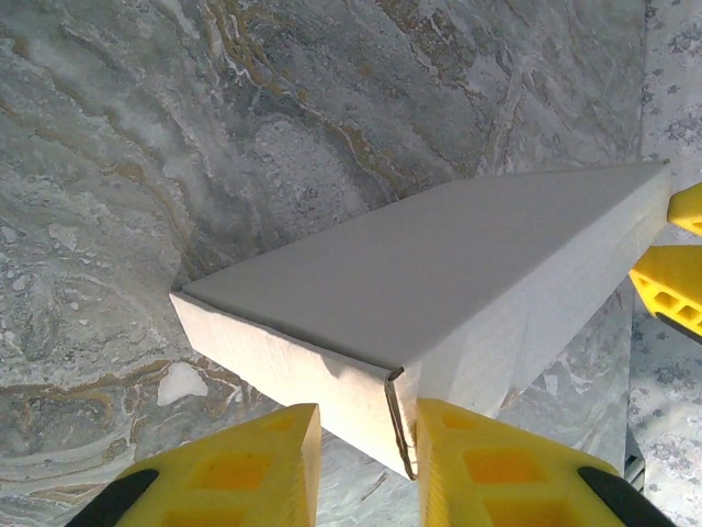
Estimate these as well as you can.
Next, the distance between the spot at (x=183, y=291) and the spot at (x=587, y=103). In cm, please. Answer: 44.0 cm
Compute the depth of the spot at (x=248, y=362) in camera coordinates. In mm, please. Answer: 141 mm
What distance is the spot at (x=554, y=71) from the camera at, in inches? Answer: 15.3 in
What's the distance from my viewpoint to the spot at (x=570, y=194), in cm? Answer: 17.9 cm
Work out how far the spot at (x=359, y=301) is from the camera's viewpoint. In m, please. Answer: 0.124 m
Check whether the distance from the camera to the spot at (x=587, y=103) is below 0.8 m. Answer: yes
